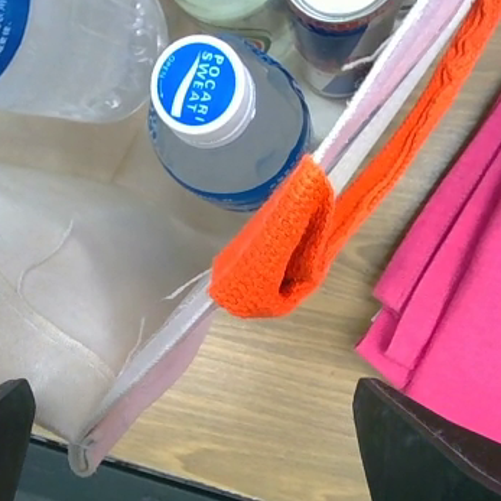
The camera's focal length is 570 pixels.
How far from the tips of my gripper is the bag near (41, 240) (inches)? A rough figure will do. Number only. 3
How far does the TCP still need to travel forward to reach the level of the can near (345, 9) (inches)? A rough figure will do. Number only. 6
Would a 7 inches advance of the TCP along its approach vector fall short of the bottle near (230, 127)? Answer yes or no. no
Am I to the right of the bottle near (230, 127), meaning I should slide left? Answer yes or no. no
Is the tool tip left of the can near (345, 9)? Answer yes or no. yes
